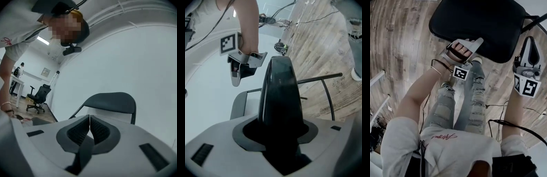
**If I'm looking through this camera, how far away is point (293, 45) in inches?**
approximately 34.4 in

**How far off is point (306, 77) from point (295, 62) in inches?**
approximately 16.6 in

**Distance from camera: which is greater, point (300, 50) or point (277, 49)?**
point (277, 49)

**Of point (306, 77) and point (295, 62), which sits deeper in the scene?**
point (295, 62)

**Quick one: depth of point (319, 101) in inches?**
approximately 13.8 in

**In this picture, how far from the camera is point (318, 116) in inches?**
approximately 12.7 in

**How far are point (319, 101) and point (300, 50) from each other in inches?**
approximately 31.0 in

